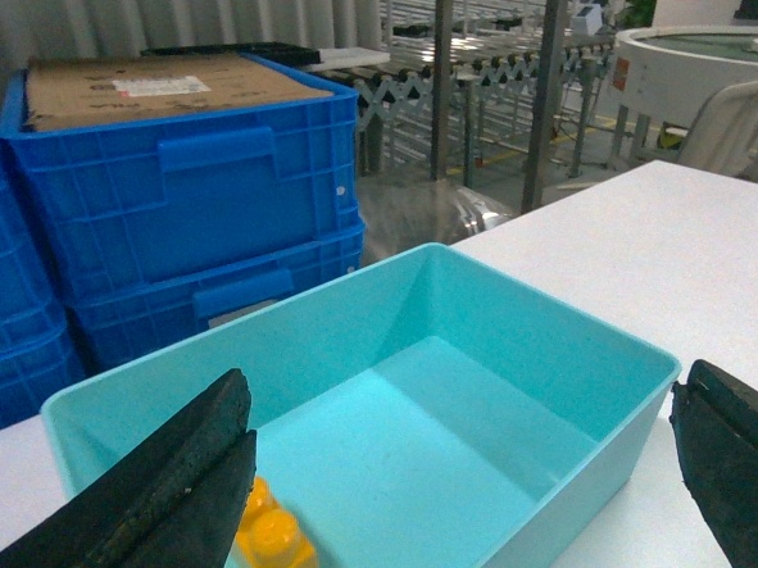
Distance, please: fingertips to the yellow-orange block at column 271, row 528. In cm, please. 22.0
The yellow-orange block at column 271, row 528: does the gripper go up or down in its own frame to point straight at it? down
